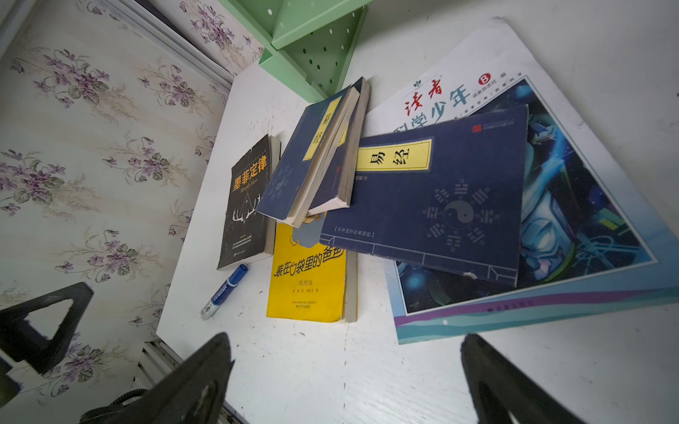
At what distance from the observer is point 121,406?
33.9 centimetres

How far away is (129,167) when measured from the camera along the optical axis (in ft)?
1.961

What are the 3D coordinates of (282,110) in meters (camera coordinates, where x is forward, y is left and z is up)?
(0.494, 0.127, 0.193)

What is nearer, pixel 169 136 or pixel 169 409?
pixel 169 409

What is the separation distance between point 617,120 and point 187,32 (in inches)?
36.62

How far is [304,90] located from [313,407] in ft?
1.322

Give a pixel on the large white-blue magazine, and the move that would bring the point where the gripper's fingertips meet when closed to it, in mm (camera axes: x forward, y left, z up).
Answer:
[569,205], offset (74, -161, 54)

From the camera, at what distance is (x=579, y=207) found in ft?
0.540

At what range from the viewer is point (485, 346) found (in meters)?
0.078

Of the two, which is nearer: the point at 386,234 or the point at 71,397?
the point at 386,234

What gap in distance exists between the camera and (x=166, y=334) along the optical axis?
0.530 metres

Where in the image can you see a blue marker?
(225, 290)

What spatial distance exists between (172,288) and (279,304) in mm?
436

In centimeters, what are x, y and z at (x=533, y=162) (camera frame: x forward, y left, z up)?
(18.9, -15.1, 3.6)

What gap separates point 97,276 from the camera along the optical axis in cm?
54.3

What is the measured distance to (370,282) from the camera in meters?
0.256

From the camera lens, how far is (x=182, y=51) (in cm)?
67.9

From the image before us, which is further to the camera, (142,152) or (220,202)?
(142,152)

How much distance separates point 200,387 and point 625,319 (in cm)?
22.6
